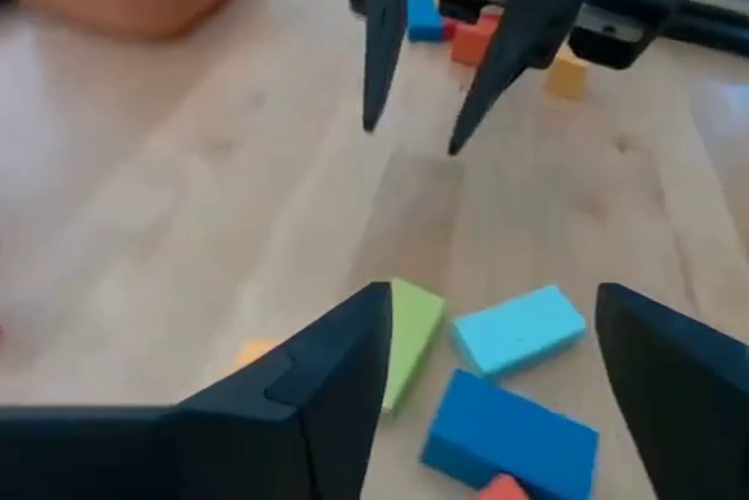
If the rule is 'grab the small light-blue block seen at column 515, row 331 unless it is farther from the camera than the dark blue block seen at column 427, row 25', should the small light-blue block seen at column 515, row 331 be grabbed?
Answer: Yes.
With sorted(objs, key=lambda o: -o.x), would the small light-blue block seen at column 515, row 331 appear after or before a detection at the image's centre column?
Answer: Before.
